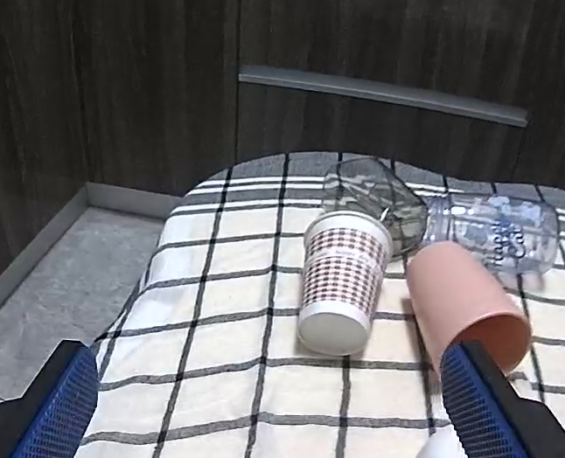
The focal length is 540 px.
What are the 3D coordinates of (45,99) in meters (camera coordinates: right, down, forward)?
(-0.493, -0.267, 1.015)

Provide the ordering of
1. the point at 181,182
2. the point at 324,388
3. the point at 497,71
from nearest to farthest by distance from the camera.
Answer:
the point at 324,388, the point at 497,71, the point at 181,182

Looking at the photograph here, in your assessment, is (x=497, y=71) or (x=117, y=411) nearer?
(x=117, y=411)

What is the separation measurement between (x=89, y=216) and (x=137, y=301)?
971mm

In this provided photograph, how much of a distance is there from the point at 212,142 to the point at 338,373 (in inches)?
33.42

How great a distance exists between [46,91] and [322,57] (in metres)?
0.571

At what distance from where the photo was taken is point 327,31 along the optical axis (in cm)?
96.1

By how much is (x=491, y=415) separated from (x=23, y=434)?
8.2 cm

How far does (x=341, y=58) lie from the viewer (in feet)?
3.244

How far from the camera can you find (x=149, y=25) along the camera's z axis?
1019 millimetres

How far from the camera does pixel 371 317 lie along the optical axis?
37.1 centimetres

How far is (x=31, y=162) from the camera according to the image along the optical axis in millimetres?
1018

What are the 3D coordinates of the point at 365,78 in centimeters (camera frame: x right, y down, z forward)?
(16.1, -29.0, 100.0)

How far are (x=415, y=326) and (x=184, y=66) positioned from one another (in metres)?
0.823

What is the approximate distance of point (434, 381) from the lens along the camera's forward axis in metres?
0.369

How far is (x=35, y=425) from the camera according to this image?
8.1cm

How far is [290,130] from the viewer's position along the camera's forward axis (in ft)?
3.589

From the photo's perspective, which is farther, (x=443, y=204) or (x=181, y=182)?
(x=181, y=182)

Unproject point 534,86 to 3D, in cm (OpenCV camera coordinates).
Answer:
(49.0, -27.0, 93.1)

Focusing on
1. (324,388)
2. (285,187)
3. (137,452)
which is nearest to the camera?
(137,452)

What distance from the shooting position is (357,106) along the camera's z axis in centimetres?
103.4

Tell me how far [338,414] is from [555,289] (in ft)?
0.849

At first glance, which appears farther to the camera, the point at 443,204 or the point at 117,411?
the point at 443,204
